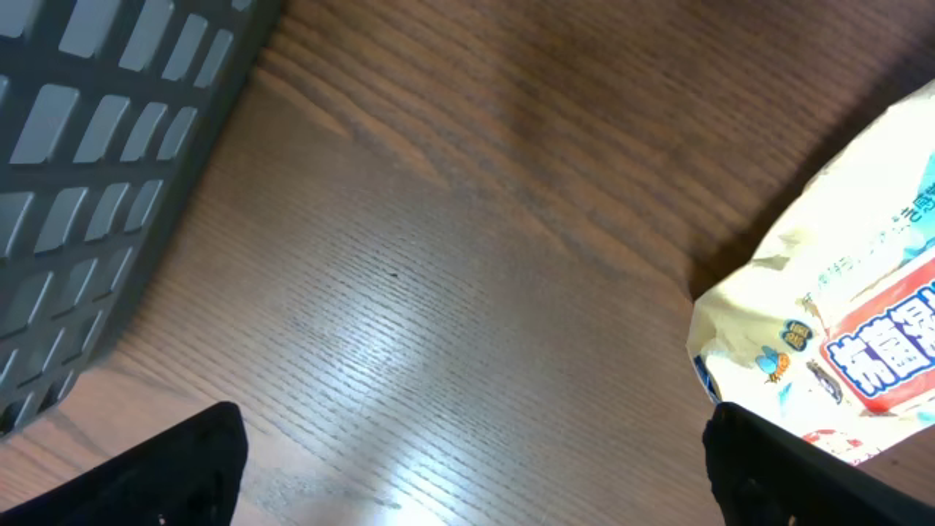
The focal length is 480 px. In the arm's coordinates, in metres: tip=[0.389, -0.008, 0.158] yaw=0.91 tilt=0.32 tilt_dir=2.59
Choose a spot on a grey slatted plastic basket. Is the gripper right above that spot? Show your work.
Grey slatted plastic basket: pixel (124, 70)
Spot straight below the gripper: (480, 284)
Error right in the picture ≈ -0.115 m
Error up in the picture ≈ 0.086 m
Picture right, in the arm's axes = (cos(yaw), sin(yaw)) = (cos(0.91), sin(0.91)) = (0.614, 0.790)
Picture up, in the arm's axes = (-sin(yaw), cos(yaw)) = (-0.790, 0.614)
Move = error right · picture right + error up · picture up = -0.115 · (0.614, 0.790) + 0.086 · (-0.790, 0.614) = (-0.139, -0.038) m
Target = tip + move = (0.389, -0.008) + (-0.139, -0.038) = (0.250, -0.046) m
Length of the move = √((-0.139)² + (-0.038)²) = 0.144 m
Lined up (within 0.02 m)? 0.144 ≥ 0.02, so no
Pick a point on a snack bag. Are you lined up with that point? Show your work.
Snack bag: pixel (813, 330)
Spot straight below the gripper: (480, 284)
Error right in the picture ≈ 0.157 m
Error up in the picture ≈ -0.012 m
Picture right, in the arm's axes = (cos(yaw), sin(yaw)) = (cos(0.91), sin(0.91)) = (0.614, 0.790)
Picture up, in the arm's axes = (-sin(yaw), cos(yaw)) = (-0.790, 0.614)
Move = error right · picture right + error up · picture up = 0.157 · (0.614, 0.790) + (-0.012) · (-0.790, 0.614) = (0.106, 0.117) m
Target = tip + move = (0.389, -0.008) + (0.106, 0.117) = (0.495, 0.109) m
Length of the move = √(0.106² + 0.117²) = 0.158 m
Lined up (within 0.02 m)? 0.158 ≥ 0.02, so no
